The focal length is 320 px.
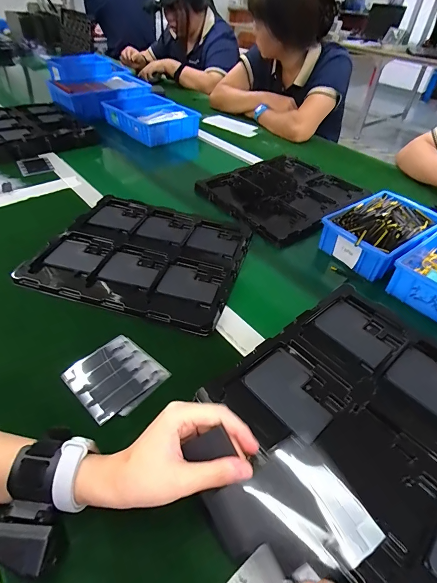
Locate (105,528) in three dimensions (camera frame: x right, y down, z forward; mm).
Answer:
(-99, 209, 285)

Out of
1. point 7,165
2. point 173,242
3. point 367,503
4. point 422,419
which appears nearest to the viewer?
point 367,503

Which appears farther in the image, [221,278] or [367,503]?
[221,278]

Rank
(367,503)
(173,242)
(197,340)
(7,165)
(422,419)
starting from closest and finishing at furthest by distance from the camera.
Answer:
(367,503) → (422,419) → (197,340) → (173,242) → (7,165)

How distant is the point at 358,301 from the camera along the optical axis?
45.0 centimetres

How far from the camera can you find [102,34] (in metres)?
1.62

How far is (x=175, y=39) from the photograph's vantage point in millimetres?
1466

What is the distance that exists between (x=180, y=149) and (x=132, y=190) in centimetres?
19.4

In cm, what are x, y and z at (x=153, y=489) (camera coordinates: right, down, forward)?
(-4.9, 15.1, 24.7)

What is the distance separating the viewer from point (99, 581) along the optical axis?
0.869 ft

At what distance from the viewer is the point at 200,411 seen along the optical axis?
26.6 centimetres

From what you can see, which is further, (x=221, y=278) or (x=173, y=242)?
(x=173, y=242)

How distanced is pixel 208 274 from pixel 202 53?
4.448 ft

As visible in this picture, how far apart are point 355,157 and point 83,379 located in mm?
945

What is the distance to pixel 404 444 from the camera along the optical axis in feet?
1.01

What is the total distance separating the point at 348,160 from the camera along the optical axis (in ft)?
3.16

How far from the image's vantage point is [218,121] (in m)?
1.12

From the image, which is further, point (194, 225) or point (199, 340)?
point (194, 225)

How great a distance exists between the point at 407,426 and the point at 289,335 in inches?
5.80

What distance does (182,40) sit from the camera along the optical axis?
4.759 feet

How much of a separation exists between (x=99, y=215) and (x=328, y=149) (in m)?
0.73

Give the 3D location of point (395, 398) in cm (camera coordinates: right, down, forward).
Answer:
(18.9, 11.4, 34.5)

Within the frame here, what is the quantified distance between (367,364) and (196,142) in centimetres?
85.5
